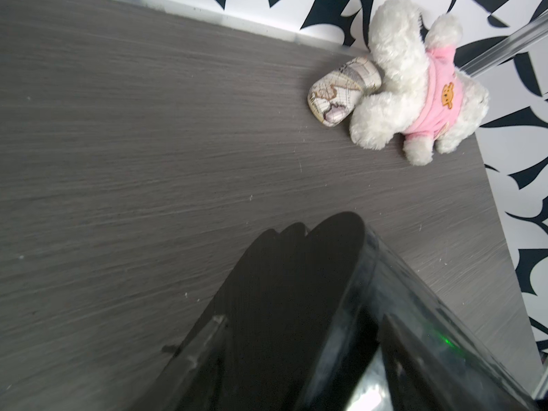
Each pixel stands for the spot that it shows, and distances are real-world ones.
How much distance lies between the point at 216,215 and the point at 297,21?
319 mm

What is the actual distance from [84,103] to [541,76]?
86.5 cm

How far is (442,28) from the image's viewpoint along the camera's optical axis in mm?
337

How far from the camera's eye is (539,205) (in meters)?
0.503

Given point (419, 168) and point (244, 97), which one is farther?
point (419, 168)

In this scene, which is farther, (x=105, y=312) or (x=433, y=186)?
(x=433, y=186)

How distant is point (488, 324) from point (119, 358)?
623mm

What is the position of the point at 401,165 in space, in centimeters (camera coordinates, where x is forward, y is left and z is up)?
(40.2, -23.6, 6.9)

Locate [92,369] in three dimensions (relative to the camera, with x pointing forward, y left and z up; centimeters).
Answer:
(20.3, 14.0, -11.9)

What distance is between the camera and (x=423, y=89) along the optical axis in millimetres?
331

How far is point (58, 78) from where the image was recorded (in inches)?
9.08

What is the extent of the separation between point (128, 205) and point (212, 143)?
10.1 centimetres

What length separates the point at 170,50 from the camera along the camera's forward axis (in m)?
0.276

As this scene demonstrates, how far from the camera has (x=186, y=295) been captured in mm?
236

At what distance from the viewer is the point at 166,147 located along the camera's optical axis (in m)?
0.254

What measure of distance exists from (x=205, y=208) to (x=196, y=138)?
2.98 inches

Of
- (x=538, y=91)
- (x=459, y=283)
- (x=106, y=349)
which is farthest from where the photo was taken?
(x=538, y=91)

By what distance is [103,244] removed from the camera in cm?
22.0

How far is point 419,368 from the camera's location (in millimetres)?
62

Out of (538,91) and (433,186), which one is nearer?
(433,186)

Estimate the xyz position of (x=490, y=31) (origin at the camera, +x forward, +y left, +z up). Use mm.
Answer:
(472, -505, 382)

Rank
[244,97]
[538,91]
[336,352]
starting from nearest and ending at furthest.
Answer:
[336,352] → [244,97] → [538,91]

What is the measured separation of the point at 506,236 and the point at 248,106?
0.753 meters
